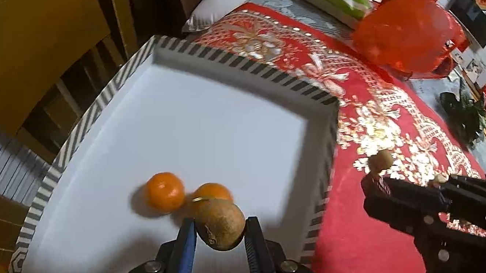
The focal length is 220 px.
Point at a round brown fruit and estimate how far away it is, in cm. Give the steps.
Location: (219, 218)
Edge pixels: (214, 249), (224, 199)
Size in the image = sqrt((224 - 214)^2 + (249 - 199)^2) = 51 px
Real size ≈ 2.7 cm
Distance from the camera = focal length * real size / size in the image = 220 * 2.7 / 51 = 11.6 cm
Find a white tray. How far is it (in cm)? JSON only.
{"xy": [195, 111], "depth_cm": 22.7}
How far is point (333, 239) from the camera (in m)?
0.189
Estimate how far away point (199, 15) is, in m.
0.615
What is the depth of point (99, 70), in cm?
61.0
